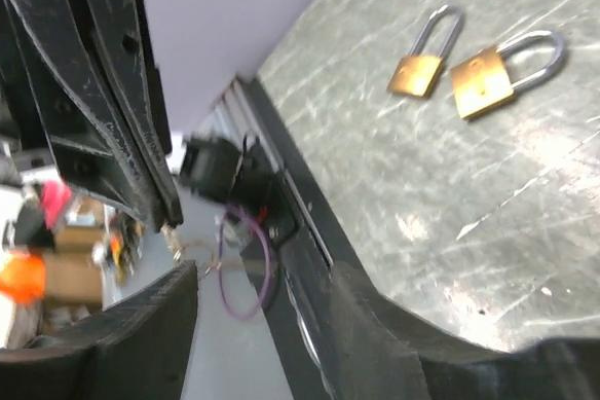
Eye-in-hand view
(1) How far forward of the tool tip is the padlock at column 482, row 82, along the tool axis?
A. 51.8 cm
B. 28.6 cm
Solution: B.
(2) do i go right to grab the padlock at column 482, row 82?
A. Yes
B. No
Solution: A.
